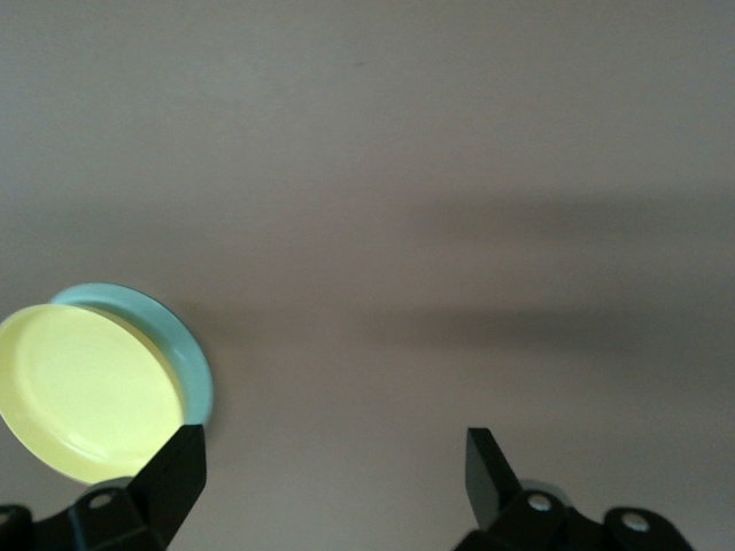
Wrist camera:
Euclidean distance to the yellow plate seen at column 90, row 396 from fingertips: 35.0 centimeters
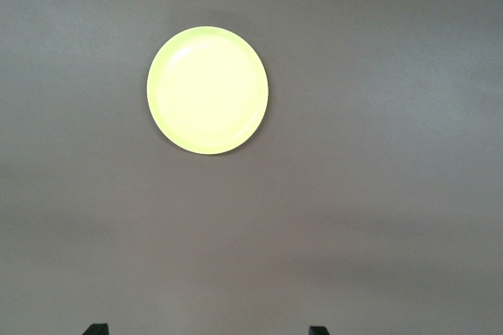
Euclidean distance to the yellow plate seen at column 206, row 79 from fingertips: 44.6 centimeters
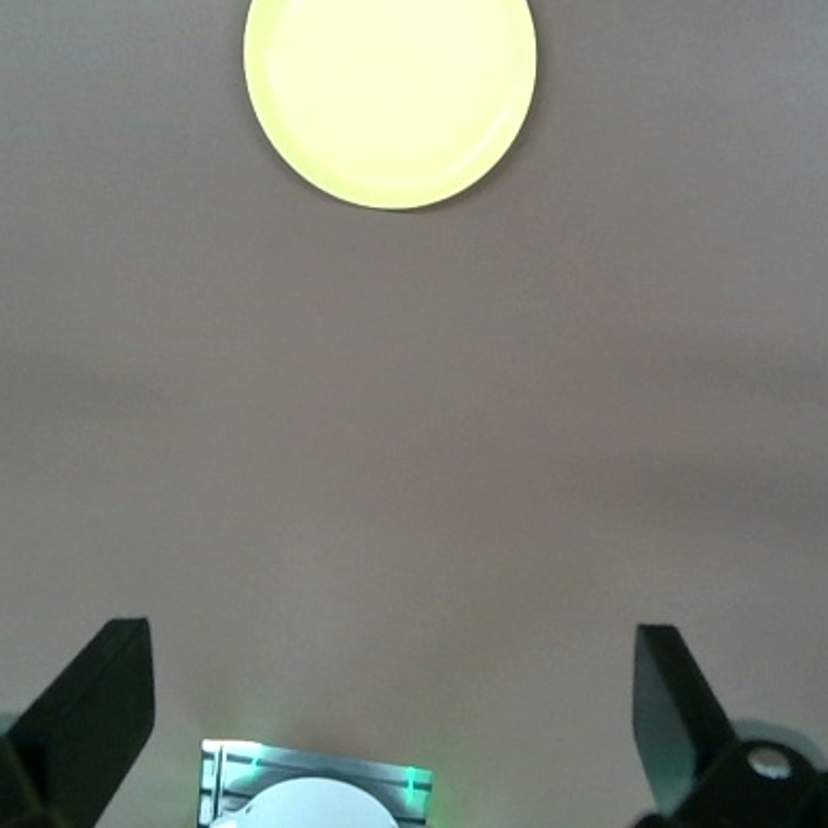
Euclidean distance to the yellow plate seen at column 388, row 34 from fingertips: 44.7 centimeters
